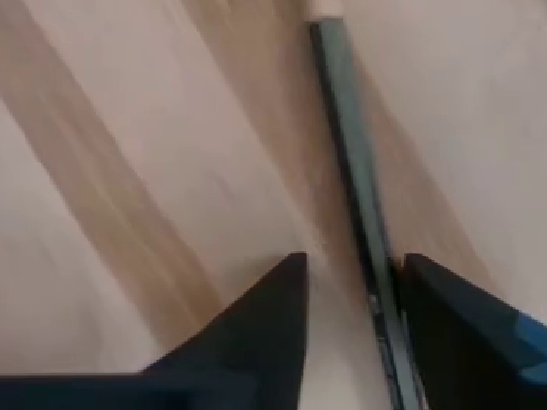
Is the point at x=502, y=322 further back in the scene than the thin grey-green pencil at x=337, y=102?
no

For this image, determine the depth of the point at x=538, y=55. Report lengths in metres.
Estimated at 0.098 metres.

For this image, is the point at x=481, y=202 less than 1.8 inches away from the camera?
no

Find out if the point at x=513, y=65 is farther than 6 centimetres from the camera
yes

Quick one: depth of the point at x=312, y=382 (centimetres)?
11.0 centimetres.

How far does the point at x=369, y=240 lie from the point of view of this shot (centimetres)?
About 10.2 centimetres.

